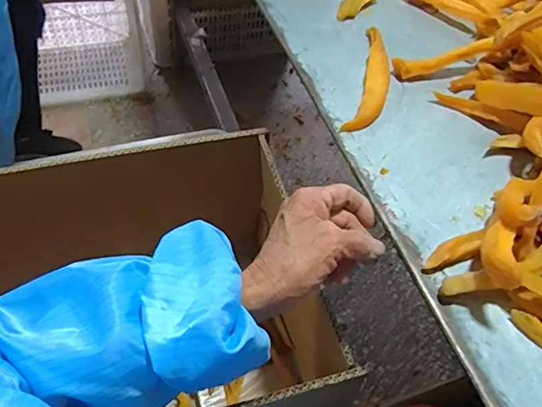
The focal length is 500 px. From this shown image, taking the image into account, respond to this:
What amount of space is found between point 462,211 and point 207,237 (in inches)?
8.44

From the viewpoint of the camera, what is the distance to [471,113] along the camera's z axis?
48.9 centimetres

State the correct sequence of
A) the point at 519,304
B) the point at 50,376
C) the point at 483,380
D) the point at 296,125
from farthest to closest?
the point at 296,125
the point at 519,304
the point at 483,380
the point at 50,376

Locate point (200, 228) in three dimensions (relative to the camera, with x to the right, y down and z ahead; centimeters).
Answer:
(-5.1, 1.8, 35.6)

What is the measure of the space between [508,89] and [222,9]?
127.1cm

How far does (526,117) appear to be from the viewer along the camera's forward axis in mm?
456

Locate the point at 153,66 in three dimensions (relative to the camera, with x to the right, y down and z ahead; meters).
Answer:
(-0.385, -0.447, 1.626)

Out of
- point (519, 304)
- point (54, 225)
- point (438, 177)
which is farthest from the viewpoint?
point (54, 225)

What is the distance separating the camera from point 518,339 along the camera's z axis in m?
0.344

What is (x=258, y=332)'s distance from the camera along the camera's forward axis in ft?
1.056

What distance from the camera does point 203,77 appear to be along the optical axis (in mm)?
1298

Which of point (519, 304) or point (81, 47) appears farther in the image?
point (81, 47)

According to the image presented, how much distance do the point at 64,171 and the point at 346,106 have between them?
1.034 feet

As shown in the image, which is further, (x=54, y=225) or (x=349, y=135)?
(x=54, y=225)

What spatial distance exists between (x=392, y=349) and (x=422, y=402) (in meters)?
0.361

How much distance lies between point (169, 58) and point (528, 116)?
133.3 cm

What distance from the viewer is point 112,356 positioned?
0.300 m

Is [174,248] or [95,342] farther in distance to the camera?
[174,248]

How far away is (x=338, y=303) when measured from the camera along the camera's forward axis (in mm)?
1186

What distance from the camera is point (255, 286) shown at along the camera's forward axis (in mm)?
339

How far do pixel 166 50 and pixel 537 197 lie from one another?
1429 millimetres

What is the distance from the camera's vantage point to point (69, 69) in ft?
5.275

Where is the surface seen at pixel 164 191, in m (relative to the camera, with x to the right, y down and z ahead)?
(-0.129, -0.014, 0.599)
